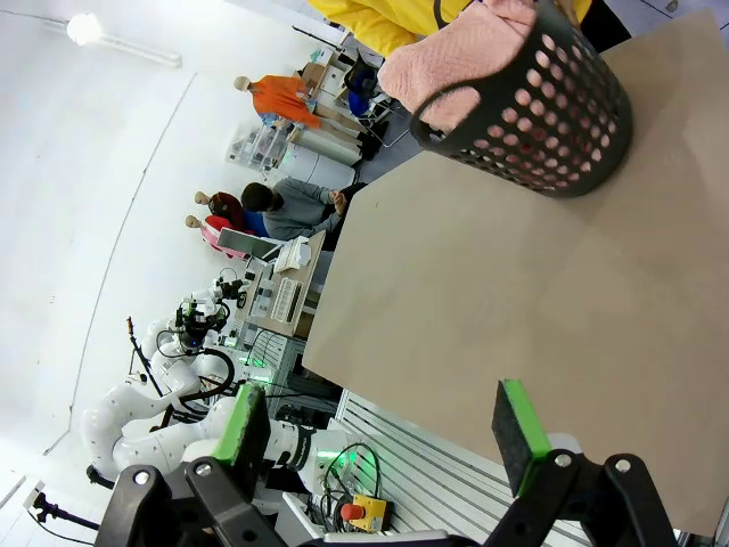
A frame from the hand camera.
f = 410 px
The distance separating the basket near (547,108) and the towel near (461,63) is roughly 4 inches.
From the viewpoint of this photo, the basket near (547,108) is 14 inches away.
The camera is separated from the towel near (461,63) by 13 inches.
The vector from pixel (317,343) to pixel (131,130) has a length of 169 inches.
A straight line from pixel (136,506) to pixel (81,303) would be 190 inches long.
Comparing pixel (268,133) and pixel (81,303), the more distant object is pixel (268,133).
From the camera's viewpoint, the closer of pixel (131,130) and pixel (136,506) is pixel (136,506).
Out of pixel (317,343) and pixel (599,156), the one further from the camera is pixel (317,343).
